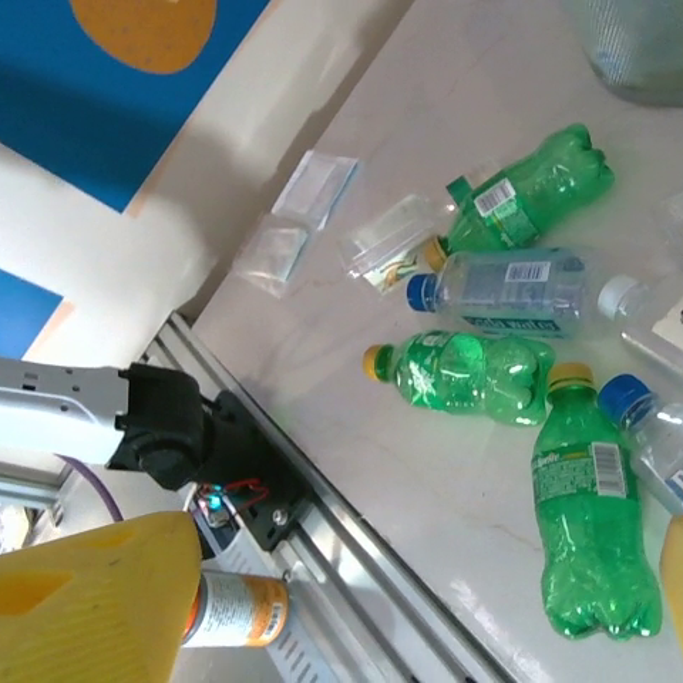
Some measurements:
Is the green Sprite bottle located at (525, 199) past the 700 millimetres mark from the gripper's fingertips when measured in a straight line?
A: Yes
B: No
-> B
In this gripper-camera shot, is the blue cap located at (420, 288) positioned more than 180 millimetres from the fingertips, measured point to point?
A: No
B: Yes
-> B
